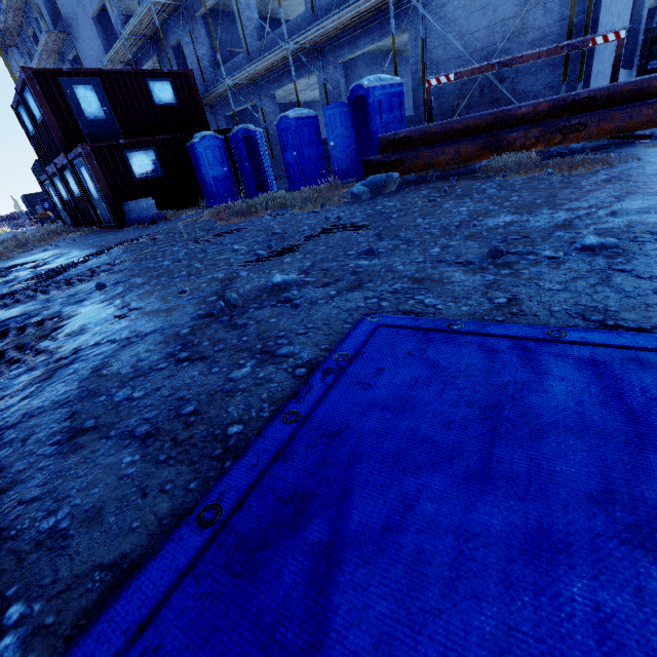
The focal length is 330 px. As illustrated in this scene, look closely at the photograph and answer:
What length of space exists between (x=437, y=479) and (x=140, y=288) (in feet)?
11.5

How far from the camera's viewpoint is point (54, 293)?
14.9 ft

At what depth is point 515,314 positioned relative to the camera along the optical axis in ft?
5.12

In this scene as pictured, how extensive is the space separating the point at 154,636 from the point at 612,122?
8871 mm

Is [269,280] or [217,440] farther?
[269,280]

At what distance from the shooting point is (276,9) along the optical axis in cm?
1761

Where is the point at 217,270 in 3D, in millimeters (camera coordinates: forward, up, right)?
(3469, 612, -1176)

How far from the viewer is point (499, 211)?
11.3 ft

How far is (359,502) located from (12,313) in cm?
470

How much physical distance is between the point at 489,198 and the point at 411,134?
12.1ft

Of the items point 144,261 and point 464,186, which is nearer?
point 144,261

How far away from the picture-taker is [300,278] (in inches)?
105

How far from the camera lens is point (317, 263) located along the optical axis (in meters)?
2.96

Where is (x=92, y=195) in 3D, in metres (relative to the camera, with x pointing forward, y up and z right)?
(11.93, 4.83, -8.56)

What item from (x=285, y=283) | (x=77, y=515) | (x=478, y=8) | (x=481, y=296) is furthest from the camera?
(x=478, y=8)

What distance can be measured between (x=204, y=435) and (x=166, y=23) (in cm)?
2326

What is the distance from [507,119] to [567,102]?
1025 mm

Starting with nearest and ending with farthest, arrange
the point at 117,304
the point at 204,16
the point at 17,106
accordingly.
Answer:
the point at 117,304 → the point at 17,106 → the point at 204,16

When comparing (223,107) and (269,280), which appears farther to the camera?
(223,107)

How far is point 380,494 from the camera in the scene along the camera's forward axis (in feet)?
2.83

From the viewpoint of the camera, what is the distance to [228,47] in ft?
55.8

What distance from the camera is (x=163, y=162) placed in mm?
11984

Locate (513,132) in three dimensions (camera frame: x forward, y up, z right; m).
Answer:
(6.41, 3.81, 3.61)
